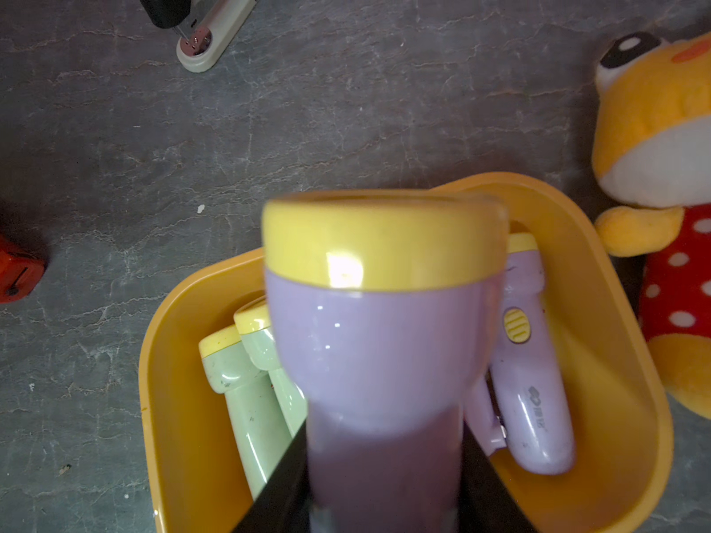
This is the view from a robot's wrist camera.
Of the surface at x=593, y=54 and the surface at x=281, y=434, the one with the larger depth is the surface at x=593, y=54.
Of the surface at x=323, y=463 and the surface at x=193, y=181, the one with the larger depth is the surface at x=193, y=181.
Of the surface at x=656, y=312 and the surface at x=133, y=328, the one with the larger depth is the surface at x=133, y=328.
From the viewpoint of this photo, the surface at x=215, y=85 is 268 mm away.
